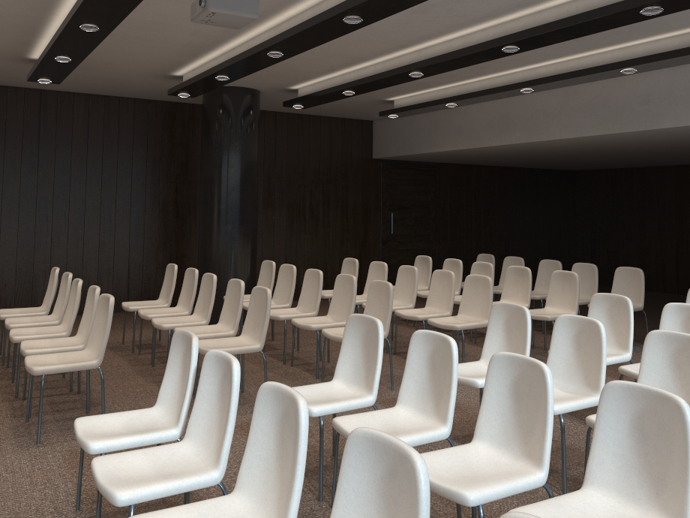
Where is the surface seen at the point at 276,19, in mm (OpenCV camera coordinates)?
(-587, -2034, 5392)

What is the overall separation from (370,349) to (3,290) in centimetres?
673

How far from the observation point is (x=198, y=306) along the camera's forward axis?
6597 mm

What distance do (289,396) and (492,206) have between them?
11582mm

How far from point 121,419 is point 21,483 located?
869mm

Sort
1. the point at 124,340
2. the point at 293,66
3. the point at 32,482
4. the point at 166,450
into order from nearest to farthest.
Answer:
the point at 166,450
the point at 32,482
the point at 293,66
the point at 124,340

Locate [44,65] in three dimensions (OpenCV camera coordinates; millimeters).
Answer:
(-2985, -1901, 6257)

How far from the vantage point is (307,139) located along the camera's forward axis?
11.1 meters

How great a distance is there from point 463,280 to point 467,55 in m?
7.87

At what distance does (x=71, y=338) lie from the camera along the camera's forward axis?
17.8 ft

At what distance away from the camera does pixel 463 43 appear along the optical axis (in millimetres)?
5866

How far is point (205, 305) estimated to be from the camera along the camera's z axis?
651 cm

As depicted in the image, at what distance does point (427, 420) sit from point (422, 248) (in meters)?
9.18

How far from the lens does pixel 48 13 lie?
17.3 feet

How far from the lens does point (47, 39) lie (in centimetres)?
611

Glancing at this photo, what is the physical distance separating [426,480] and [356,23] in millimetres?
3694

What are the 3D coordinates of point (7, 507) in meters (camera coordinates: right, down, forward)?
(-1.73, 1.25, 3.55)

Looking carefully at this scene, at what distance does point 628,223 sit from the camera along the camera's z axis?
44.9 feet

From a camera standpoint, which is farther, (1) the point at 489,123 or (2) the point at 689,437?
(1) the point at 489,123

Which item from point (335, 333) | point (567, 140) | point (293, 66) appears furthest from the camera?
point (567, 140)

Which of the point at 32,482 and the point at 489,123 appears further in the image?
the point at 489,123

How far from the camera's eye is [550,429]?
2887 mm
